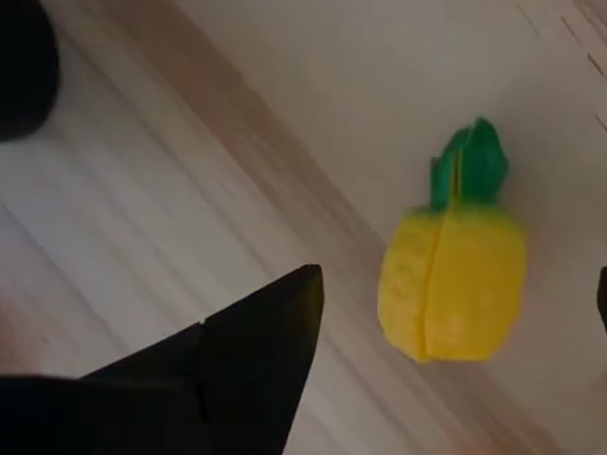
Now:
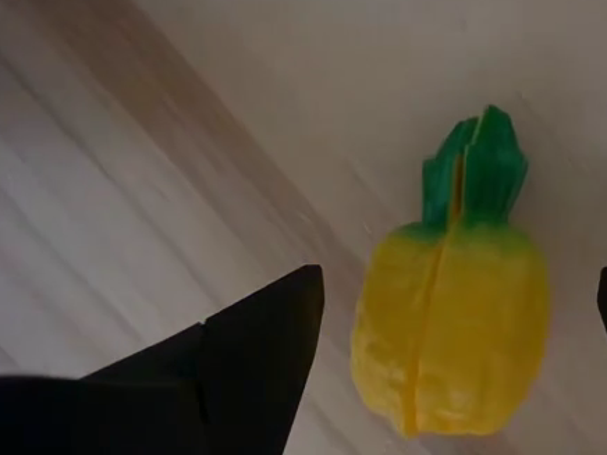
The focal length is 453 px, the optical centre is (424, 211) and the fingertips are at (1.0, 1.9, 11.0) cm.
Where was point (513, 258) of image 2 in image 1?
[498, 229]
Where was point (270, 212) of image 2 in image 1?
[313, 202]
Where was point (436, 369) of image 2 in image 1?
[440, 310]
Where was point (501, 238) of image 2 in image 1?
[489, 216]
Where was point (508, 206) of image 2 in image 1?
[495, 192]
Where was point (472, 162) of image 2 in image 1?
[466, 161]
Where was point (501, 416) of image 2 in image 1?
[490, 346]
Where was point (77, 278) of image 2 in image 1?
[155, 254]
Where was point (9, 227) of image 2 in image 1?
[106, 213]
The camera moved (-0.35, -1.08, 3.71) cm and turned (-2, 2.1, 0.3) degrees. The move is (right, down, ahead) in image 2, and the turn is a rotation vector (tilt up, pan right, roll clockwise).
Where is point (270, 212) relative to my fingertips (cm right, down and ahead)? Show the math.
Match in image 1: (313, 202)
Lens distortion: small
With the camera's turn undone = (313, 202) rotated by (2, -2.1, -0.3) degrees = (295, 187)
Disparity in x = 295 − 270 = 25 px
Pixels from centre = 295 − 424 = -129 px
Depth = (focal length × move right − pixels from centre × move ahead) ÷ disparity = (453 × (-0.35) − (-129) × 3.71) ÷ 25 = (-158.55 − (-478.59)) ÷ 25 = 320.04 ÷ 25 = 12.8 cm
Right of the camera = (x − centre x) × depth ÷ focal length = (270 − 424) × 12.8 ÷ 453 = -4.4 cm
Down from the camera = (y − centre y) × depth ÷ focal length = (212 − 211) × 12.8 ÷ 453 = 0.0 cm
Offset = (right, down, depth) − fingertips = (-4.4, 0.0, 12.8) − (1.0, 1.9, 11.0) = (-5.4, -1.9, 1.8) cm
Is that point where the fingertips would close? no
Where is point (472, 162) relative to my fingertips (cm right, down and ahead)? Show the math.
Match in image 1: (466, 161)
Lens distortion: small
With the camera's turn undone = (466, 161) rotated by (2, -2.1, -0.3) degrees = (449, 145)
Disparity in x = 449 − 472 = -23 px
Pixels from centre = 449 − 424 = 25 px
Depth = (focal length × move right − pixels from centre × move ahead) ÷ disparity = (453 × (-0.35) − 25 × 3.71) ÷ (-23) = (-158.55 − 92.75) ÷ (-23) = -251.3 ÷ (-23) = 10.9 cm
Right of the camera = (x − centre x) × depth ÷ focal length = (472 − 424) × 10.9 ÷ 453 = 1.2 cm
Down from the camera = (y − centre y) × depth ÷ focal length = (162 − 211) × 10.9 ÷ 453 = -1.2 cm
Offset = (right, down, depth) − fingertips = (1.2, -1.2, 10.9) − (1.0, 1.9, 11.0) = (0.2, -3.1, -0.1) cm
Is that point where the fingertips would close? no
